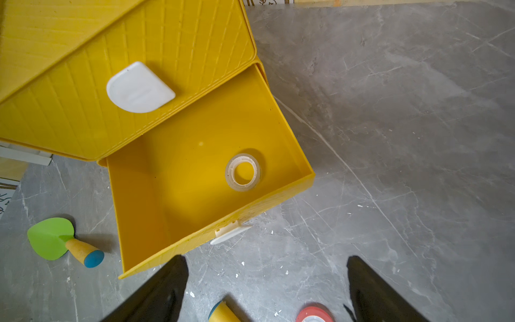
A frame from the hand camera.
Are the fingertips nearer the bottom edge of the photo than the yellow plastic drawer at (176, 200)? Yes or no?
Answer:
yes
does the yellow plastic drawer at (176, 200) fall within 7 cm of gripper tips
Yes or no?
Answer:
no
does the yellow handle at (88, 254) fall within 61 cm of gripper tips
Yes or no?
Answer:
yes
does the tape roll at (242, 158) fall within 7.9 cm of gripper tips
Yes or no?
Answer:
no
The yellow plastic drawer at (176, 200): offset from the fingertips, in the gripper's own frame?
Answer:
left 11.0 cm, down 5.3 cm, forward 11.8 cm
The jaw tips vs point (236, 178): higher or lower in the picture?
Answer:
lower
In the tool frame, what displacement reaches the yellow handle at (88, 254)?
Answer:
left 27.7 cm, down 16.1 cm, forward 12.9 cm
